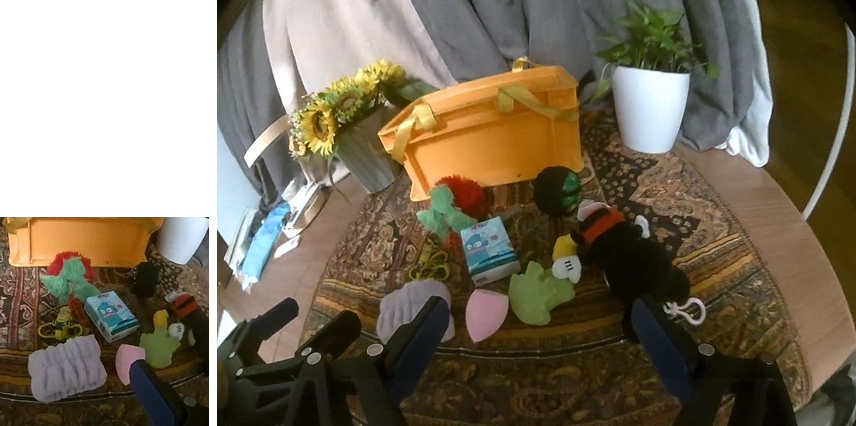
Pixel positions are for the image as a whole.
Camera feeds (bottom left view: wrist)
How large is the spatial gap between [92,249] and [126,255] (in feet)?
0.252

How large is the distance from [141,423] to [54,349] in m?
0.140

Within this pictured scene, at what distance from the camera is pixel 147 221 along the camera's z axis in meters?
0.307

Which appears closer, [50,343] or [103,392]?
[103,392]

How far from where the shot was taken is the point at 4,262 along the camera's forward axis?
0.330 m

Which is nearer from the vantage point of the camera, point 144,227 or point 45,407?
point 45,407

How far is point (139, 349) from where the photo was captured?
0.781 ft

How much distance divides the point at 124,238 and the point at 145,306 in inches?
5.22

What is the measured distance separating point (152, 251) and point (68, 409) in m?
0.454

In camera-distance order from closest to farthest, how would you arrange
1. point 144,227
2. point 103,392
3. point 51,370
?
point 51,370, point 103,392, point 144,227

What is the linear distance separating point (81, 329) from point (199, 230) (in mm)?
397

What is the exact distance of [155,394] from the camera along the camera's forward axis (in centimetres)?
9.0

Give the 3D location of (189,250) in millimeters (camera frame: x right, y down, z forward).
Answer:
(242, -181, 465)

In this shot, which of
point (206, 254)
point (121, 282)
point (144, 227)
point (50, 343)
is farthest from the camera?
point (206, 254)

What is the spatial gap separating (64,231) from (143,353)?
9.26 inches

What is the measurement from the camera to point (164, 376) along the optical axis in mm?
260

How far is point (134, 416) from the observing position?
8.37 inches

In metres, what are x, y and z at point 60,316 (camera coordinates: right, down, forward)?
(-0.056, -0.007, 0.242)

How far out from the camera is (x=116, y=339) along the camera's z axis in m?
0.270

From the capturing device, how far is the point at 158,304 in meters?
0.356

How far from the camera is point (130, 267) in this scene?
1.298 feet

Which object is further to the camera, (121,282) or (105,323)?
(121,282)

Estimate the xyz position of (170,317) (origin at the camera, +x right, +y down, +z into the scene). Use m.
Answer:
(0.109, -0.004, 0.303)
